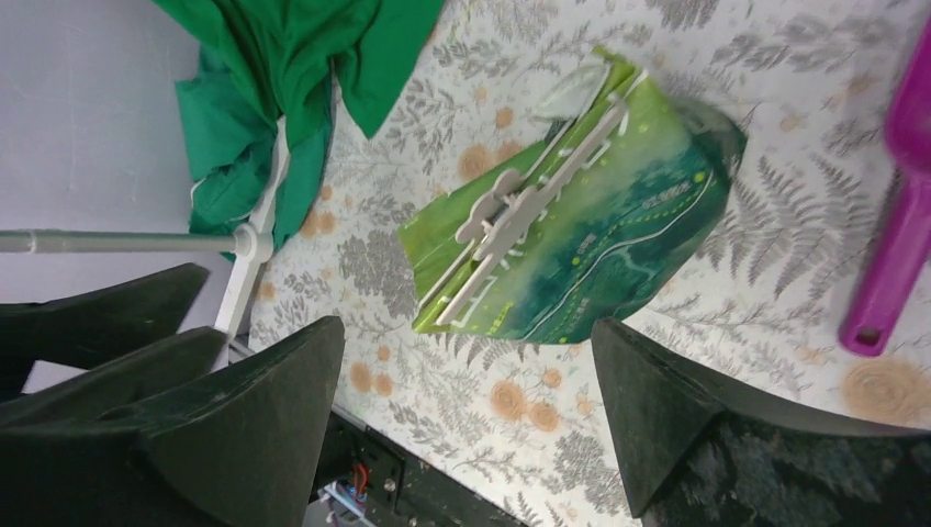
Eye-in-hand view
Distance the end effector must still advance to draw even with the green bag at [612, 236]?
=> 11.6 centimeters
Are my fingertips within 55 centimeters of the purple scoop?
=> yes
From the jaws, how far left or right is the green bag?
=> right by 8.6 centimeters
